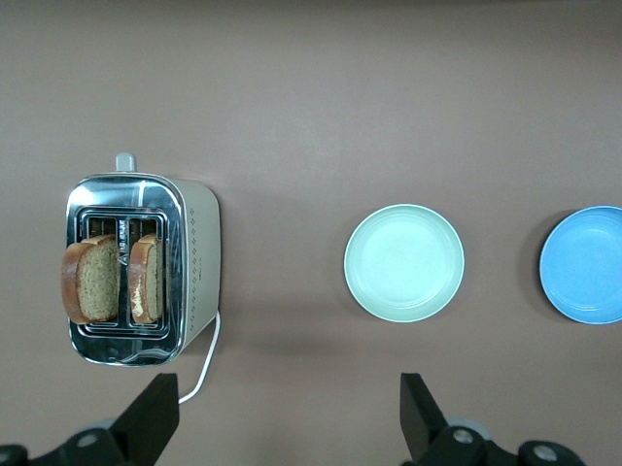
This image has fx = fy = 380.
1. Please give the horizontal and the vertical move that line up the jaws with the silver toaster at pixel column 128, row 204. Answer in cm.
Left by 22.0 cm, up by 7.6 cm
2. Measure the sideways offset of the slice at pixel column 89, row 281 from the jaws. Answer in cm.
Left by 25.9 cm
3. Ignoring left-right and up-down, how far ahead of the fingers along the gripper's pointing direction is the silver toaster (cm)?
Approximately 30.8 cm
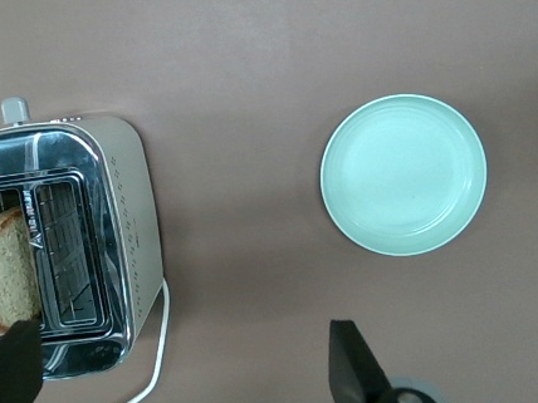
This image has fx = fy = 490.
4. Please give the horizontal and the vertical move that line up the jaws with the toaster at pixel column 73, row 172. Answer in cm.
Left by 12.4 cm, up by 1.3 cm
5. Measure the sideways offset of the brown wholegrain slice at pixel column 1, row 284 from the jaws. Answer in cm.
Left by 18.5 cm
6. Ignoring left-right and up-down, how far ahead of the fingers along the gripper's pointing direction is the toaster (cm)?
Approximately 28.5 cm
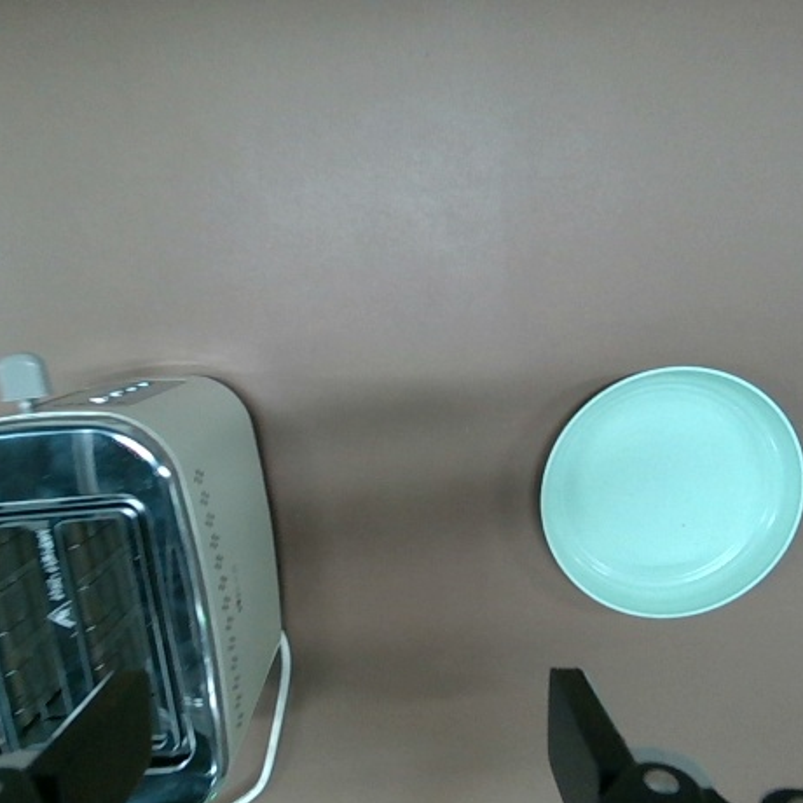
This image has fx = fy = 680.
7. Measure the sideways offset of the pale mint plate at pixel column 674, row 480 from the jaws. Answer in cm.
Right by 22.7 cm
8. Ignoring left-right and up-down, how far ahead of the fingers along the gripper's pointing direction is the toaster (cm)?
Approximately 20.3 cm
